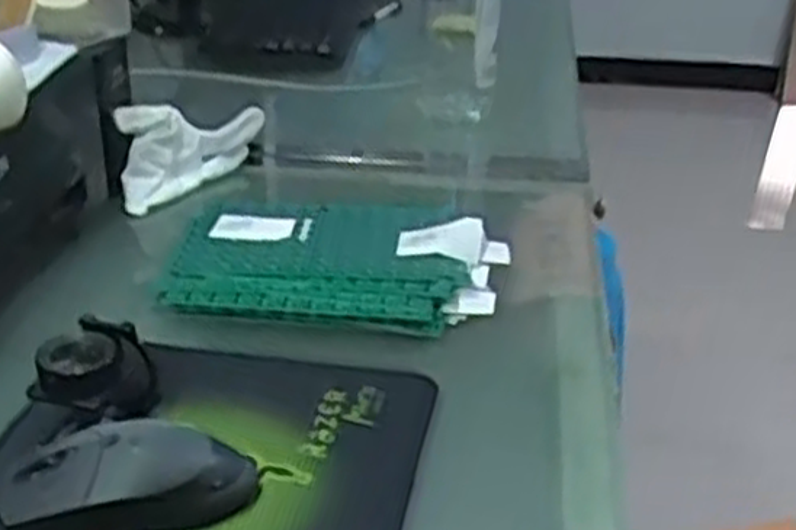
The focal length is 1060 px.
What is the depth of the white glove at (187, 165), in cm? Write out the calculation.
Edge pixels: (114, 120), (265, 120)
True size ≈ 12.0 cm
Size in the image = 265 - 114 = 151 px
Distance = focal length × true size / size in the image = 1060 × 12.0 / 151 = 84.2 cm
